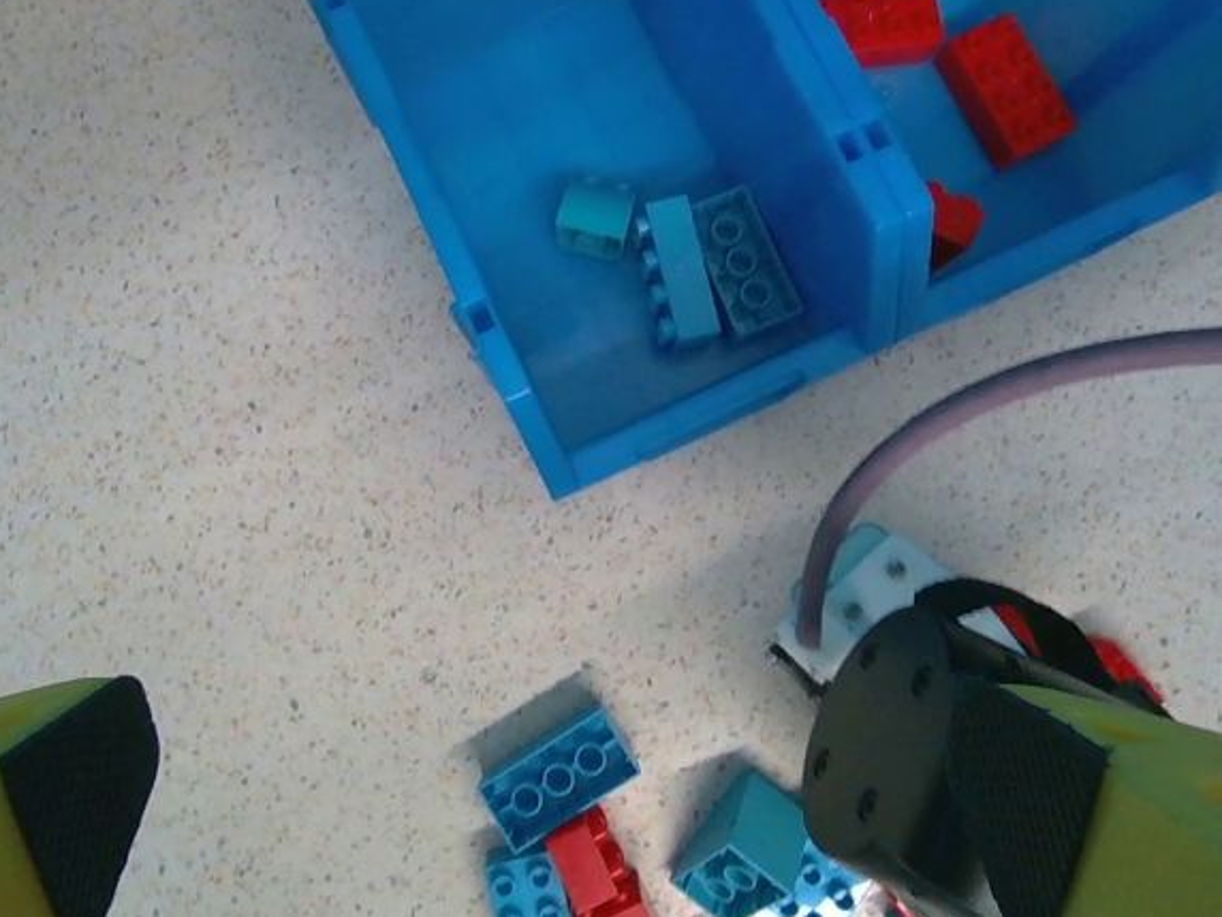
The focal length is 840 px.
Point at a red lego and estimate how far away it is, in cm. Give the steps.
Position in the image: (1015, 107)
Endpoints: (970, 31), (1039, 149)
Size in pixels = √((1039 - 970)² + (149 - 31)²) = 137 px
True size ≈ 6.4 cm
Depth = focal length × true size / size in pixels = 840 × 6.4 / 137 = 39.2 cm
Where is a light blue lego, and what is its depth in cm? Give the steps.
Position in the image: (526, 892)
Endpoints: (488, 890), (562, 890)
Size in pixels = 562 - 488 = 74 px
True size ≈ 3.1 cm
Depth = focal length × true size / size in pixels = 840 × 3.1 / 74 = 35.2 cm
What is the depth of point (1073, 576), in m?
0.372
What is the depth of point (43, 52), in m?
0.433
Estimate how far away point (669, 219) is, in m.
0.366
